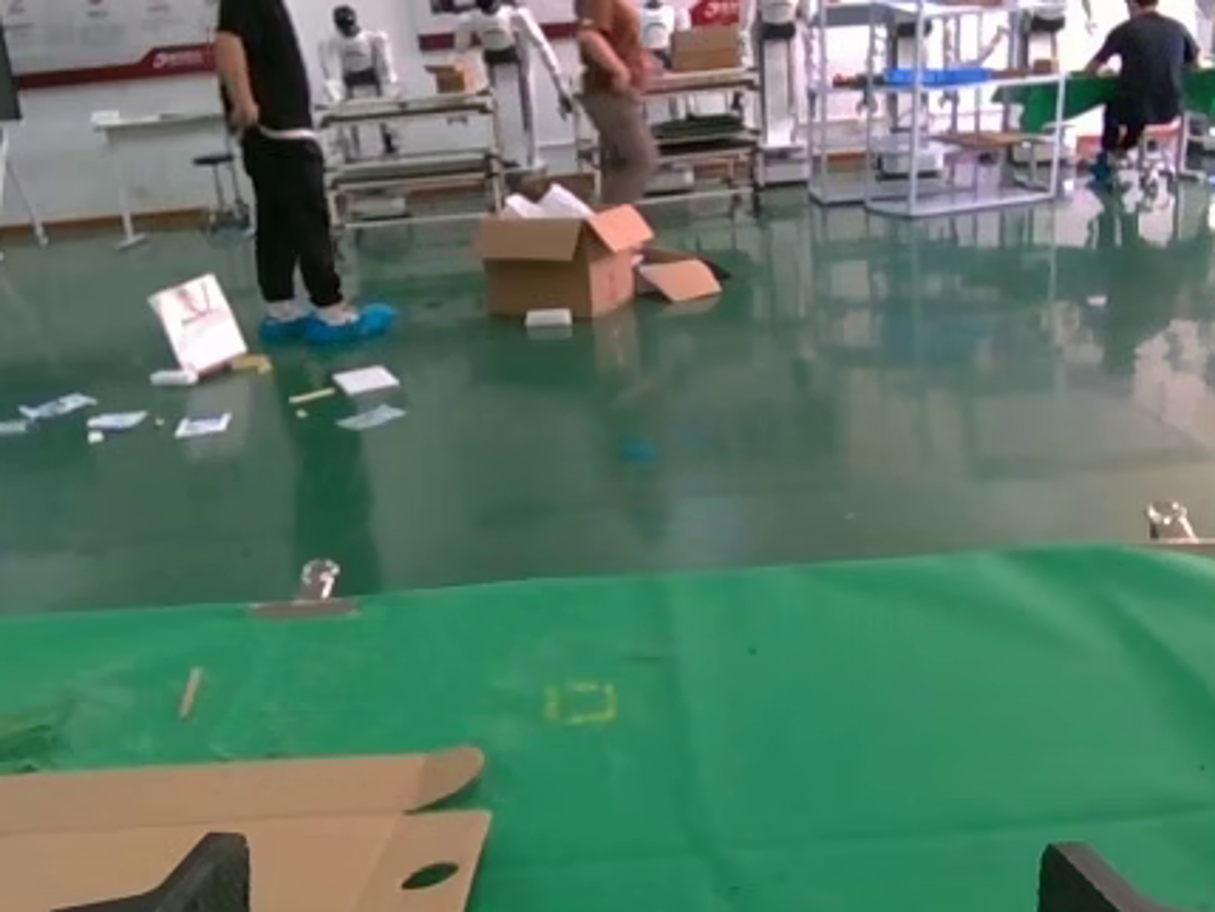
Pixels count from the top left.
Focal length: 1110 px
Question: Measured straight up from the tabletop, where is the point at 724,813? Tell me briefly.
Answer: Its height is 0.0 cm.

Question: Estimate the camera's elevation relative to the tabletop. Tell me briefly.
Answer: It's 34.9 cm up.

